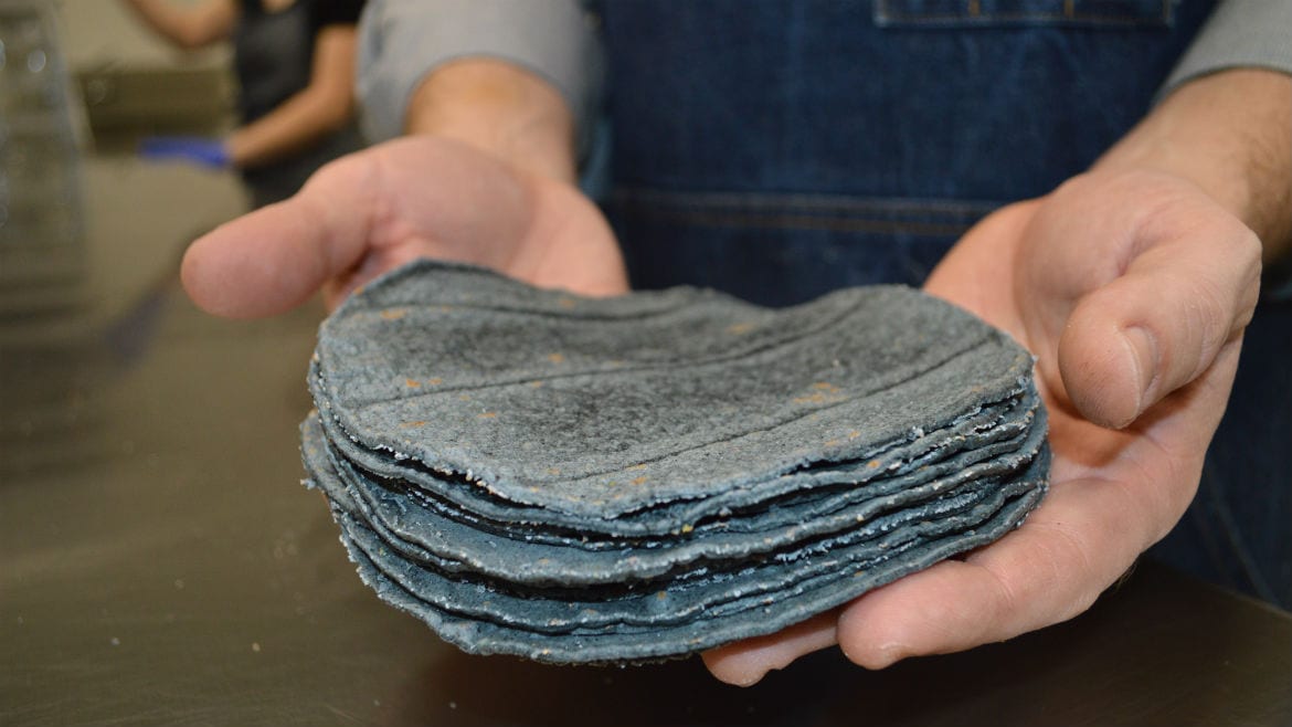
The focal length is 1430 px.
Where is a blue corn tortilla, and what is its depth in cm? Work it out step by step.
Pixel: (658, 459)
Endpoints: (306, 463), (1046, 448)
Span in the image = √((1046 - 306)² + (463 - 448)²) = 740 px
Actual span ≈ 14.5 cm
Depth = focal length · actual span / span in the image = 1430 · 14.5 / 740 = 28.0 cm
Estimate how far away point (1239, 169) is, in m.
0.36
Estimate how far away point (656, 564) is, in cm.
25.4
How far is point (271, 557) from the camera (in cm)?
34.3
